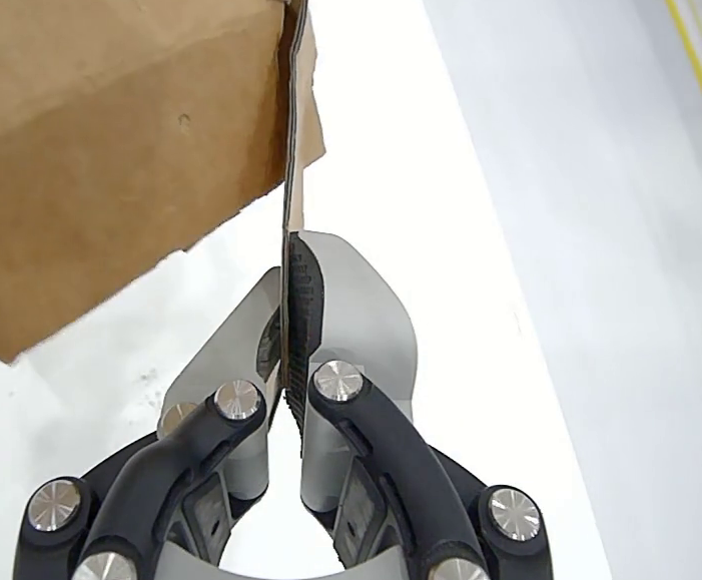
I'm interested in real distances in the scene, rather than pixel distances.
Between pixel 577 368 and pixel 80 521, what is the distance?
1603 millimetres

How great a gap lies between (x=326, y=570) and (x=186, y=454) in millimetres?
275

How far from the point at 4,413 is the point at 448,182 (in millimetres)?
343

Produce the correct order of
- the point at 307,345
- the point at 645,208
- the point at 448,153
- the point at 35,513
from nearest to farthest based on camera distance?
1. the point at 35,513
2. the point at 307,345
3. the point at 448,153
4. the point at 645,208

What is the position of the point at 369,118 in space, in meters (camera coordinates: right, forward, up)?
(0.009, 0.373, 0.134)

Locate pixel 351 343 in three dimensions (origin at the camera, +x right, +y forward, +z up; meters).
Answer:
(-0.002, 0.096, -0.011)

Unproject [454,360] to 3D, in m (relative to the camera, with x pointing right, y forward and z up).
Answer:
(0.073, 0.380, -0.054)

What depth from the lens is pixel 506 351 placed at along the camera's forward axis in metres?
0.408

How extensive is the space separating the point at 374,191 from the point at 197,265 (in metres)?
0.146

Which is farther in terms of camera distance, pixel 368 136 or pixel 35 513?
pixel 368 136

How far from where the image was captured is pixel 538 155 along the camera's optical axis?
1.493 meters

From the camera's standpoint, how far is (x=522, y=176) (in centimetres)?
144.4

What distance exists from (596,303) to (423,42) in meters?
1.368

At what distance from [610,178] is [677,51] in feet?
2.901

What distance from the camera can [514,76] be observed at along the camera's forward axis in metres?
1.478

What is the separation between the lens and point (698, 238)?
6.248 feet

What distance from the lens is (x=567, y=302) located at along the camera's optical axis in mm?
1503

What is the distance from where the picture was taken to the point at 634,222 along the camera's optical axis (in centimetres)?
170.9

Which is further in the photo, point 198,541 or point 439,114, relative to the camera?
point 439,114

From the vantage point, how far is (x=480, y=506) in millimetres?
75

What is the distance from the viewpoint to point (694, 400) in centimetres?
178.2

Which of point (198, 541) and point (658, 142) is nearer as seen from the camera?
point (198, 541)

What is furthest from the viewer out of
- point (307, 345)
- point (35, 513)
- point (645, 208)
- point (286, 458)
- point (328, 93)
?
point (645, 208)
